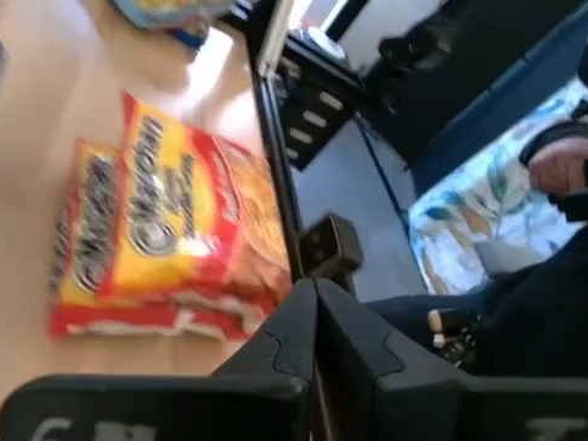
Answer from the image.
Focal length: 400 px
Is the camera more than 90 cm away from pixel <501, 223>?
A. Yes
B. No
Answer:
A. Yes
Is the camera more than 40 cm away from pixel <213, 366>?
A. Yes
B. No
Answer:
B. No
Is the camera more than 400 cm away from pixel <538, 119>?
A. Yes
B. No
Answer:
B. No
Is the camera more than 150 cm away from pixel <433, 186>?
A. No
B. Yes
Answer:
B. Yes
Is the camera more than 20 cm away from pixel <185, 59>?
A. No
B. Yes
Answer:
B. Yes
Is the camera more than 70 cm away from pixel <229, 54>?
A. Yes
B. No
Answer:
B. No
